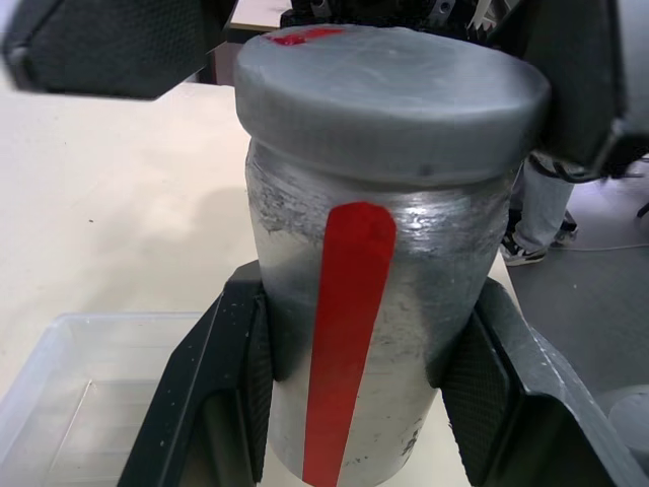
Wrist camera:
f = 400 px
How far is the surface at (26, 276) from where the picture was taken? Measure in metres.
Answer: 0.275 m
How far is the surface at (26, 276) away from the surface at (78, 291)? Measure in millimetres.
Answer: 45 mm
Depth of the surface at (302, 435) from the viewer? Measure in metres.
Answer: 0.087 m
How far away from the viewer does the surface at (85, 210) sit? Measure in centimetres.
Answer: 34.4 cm
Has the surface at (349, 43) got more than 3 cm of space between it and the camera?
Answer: yes
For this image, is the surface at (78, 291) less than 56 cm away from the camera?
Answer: yes
